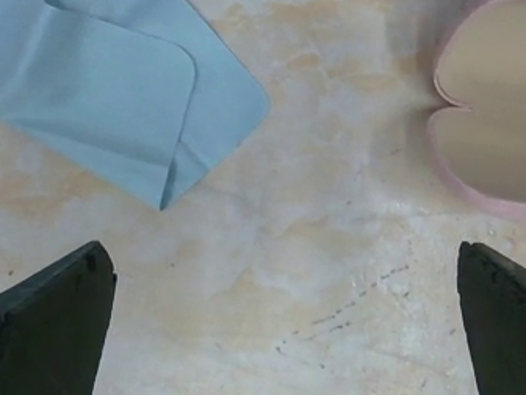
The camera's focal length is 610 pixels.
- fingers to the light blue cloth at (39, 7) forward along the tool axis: 10.7 cm.
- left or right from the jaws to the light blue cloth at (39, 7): Left.
